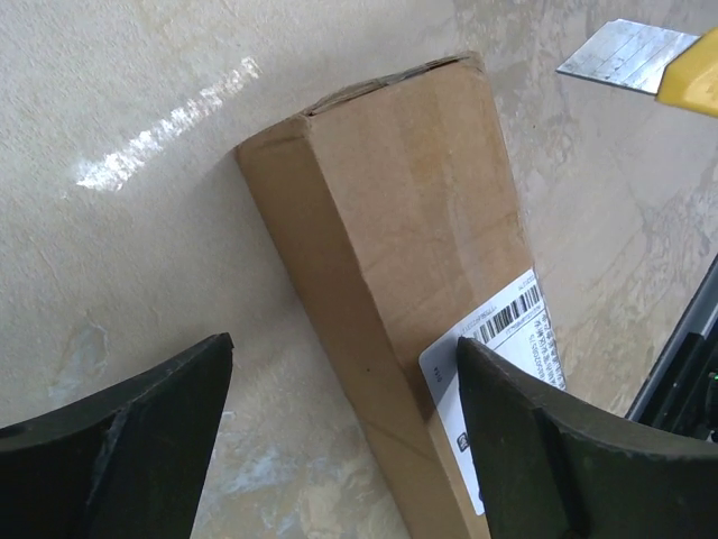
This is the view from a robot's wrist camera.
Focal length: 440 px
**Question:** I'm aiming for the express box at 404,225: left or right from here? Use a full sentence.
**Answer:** With the gripper as reference, the express box at 404,225 sits to the right.

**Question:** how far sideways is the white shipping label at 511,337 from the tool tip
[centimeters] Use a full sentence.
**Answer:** The TCP must translate sideways to align with the white shipping label at 511,337, by 6.4 cm right.

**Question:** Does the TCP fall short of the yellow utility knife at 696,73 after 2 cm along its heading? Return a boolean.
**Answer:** true

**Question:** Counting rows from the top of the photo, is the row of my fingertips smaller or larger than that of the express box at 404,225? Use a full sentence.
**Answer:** The row number is larger for the fingertips.

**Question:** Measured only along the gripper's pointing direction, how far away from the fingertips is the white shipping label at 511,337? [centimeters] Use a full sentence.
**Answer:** Moving straight along its axis, the tool tip reaches the level of the white shipping label at 511,337 after 1.2 cm.

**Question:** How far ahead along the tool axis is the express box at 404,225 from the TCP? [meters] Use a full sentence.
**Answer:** Measured along the approach axis, the fingertips are short of the express box at 404,225 by 0.019 m.

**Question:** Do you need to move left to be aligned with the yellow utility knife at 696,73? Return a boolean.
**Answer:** false

